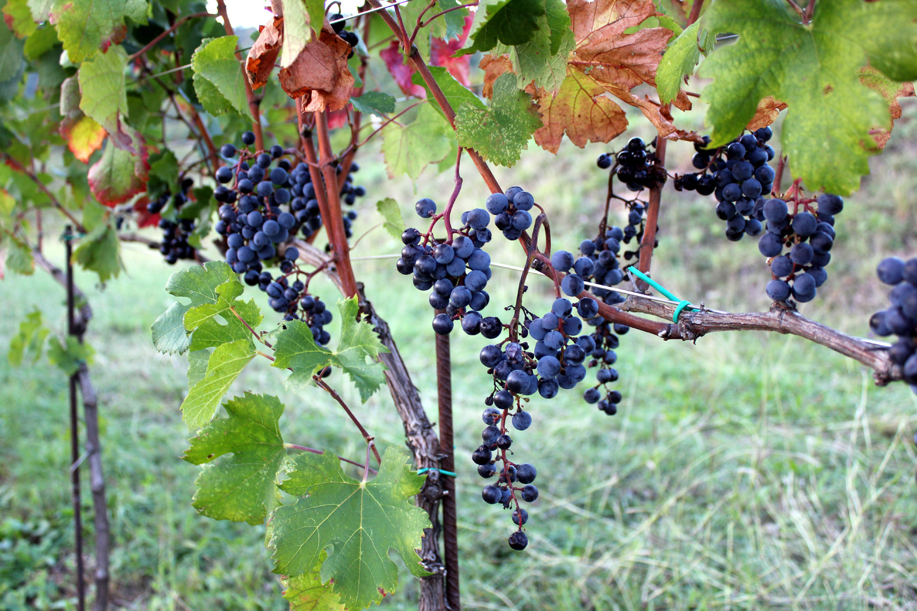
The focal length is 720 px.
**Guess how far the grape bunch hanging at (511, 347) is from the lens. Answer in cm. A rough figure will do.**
41 centimeters

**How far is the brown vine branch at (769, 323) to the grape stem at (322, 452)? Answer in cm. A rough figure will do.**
29 centimeters

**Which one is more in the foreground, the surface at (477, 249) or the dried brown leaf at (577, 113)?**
the surface at (477, 249)

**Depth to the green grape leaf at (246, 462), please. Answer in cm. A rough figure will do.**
47 centimeters

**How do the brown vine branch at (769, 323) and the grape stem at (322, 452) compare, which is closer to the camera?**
the brown vine branch

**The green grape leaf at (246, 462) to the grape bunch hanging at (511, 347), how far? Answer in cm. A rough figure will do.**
20 centimeters

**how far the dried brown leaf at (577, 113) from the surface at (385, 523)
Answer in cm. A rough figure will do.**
32 centimeters

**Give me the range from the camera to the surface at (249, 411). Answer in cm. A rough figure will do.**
46 centimeters

